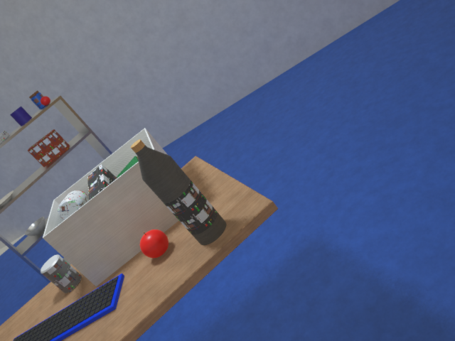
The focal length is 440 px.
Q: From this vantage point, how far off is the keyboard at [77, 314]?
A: roughly 123 cm
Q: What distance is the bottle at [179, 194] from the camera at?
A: roughly 106 cm
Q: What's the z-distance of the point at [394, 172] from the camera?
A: roughly 219 cm
